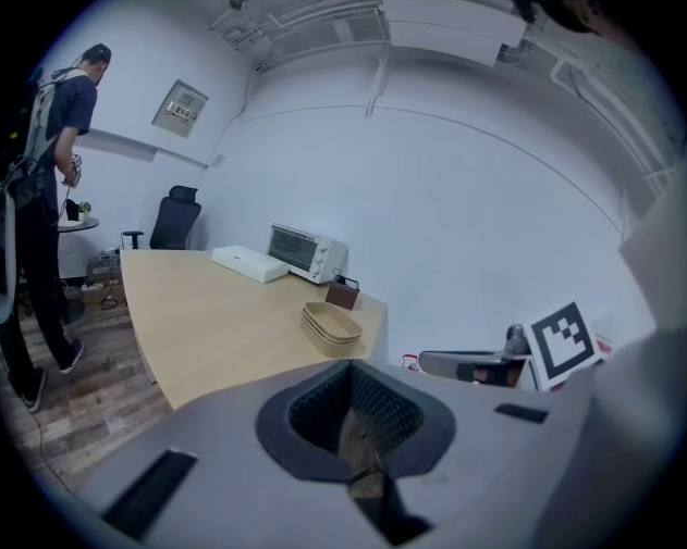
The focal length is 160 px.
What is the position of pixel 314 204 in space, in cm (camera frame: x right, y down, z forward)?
(-21.8, -51.6, 115.1)

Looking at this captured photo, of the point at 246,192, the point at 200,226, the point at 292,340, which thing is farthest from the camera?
the point at 200,226

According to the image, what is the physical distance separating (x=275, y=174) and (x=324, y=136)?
53.1cm

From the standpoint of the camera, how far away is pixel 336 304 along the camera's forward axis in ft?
2.334

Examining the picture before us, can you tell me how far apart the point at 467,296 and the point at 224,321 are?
115.0 centimetres

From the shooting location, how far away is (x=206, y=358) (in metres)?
0.231

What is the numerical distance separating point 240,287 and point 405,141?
1.314 m

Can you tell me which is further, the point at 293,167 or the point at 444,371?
the point at 293,167

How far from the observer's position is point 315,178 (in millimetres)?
1144

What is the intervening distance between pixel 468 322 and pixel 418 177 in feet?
3.168

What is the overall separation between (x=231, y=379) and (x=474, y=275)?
115.6cm

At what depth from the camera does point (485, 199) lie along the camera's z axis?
2.541ft

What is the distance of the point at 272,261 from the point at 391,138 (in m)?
1.149

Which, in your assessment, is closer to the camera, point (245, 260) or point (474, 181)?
point (245, 260)

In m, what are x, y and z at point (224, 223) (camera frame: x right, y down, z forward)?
(-1.286, -0.557, 1.521)

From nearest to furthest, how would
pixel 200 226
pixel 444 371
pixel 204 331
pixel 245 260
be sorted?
pixel 444 371 → pixel 204 331 → pixel 245 260 → pixel 200 226

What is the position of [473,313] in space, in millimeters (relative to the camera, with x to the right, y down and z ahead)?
(788, 238, 825)

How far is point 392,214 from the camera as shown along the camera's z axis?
3.200 ft

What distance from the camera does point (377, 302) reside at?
0.960 meters

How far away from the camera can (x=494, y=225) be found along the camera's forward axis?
0.765 metres

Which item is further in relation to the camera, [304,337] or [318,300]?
[318,300]

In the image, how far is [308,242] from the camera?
0.872 metres

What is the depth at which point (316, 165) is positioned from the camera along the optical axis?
113.9 centimetres
